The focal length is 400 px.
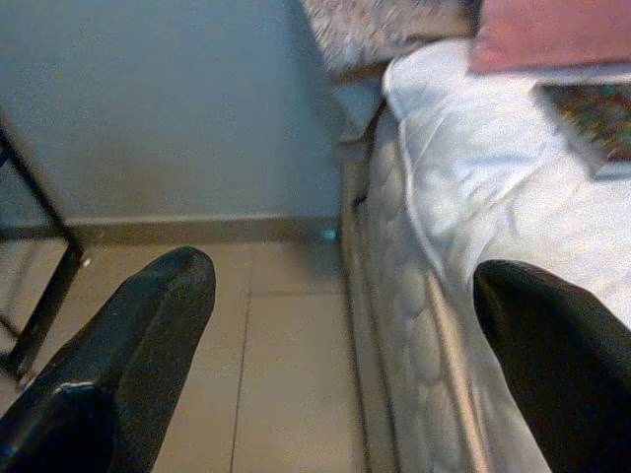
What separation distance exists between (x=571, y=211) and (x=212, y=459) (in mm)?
757

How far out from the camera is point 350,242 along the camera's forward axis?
34.09 inches

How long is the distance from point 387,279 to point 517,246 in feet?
0.77

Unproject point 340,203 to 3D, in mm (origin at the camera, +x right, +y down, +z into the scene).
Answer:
(64, -74, 1061)

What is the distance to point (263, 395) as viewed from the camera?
0.84m

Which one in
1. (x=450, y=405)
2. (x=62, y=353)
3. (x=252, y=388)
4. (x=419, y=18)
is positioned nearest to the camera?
(x=62, y=353)

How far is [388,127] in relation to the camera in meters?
0.60

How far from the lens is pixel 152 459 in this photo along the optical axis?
0.07 m

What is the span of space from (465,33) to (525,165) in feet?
0.97

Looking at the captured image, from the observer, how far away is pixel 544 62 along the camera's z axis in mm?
486

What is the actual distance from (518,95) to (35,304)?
112.1 centimetres

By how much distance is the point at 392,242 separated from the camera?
0.53 m

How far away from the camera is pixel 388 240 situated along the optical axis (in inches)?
21.94

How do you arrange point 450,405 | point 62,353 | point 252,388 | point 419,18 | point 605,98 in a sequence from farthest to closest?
point 252,388, point 419,18, point 605,98, point 450,405, point 62,353

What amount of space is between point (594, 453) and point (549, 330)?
0.78 inches

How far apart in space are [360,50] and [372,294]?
0.38 metres

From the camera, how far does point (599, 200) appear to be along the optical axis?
13.30 inches

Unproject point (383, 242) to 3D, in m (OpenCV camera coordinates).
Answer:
(0.098, 0.017, 0.591)

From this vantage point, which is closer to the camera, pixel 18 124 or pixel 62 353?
pixel 62 353

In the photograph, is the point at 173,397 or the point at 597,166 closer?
the point at 173,397

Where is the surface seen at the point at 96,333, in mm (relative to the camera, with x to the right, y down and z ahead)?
(-36, 16, 64)

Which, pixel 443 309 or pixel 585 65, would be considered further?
pixel 585 65

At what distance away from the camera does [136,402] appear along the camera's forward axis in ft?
0.21
